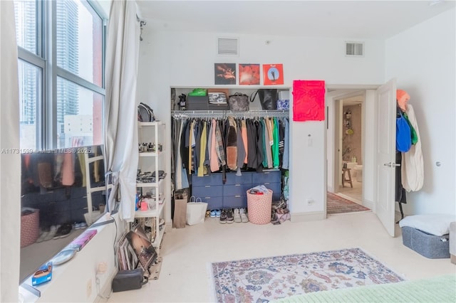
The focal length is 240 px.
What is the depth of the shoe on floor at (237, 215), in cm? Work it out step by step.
Endpoints: (236, 208), (238, 222)
Physical span: about 22.0 cm
Span in the image = sqrt((238 - 236)^2 + (222 - 208)^2) = 14 px
Distance = focal length * physical span / span in the image = 240 * 22.0 / 14 = 377.1 cm
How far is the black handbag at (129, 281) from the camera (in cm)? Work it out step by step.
Endpoints: (111, 284), (146, 279)
Physical span: about 29.7 cm
Span in the image = sqrt((146 - 111)^2 + (284 - 279)^2) = 35 px
Distance = focal length * physical span / span in the image = 240 * 29.7 / 35 = 203.7 cm
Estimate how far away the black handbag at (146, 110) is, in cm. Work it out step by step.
Endpoints: (141, 102), (141, 121)
Physical span: about 22.1 cm
Span in the image = 121 - 102 = 19 px
Distance = focal length * physical span / span in the image = 240 * 22.1 / 19 = 279.2 cm
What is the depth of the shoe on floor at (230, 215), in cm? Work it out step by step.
Endpoints: (230, 208), (230, 223)
Physical span: about 22.1 cm
Span in the image = 223 - 208 = 15 px
Distance = focal length * physical span / span in the image = 240 * 22.1 / 15 = 353.6 cm
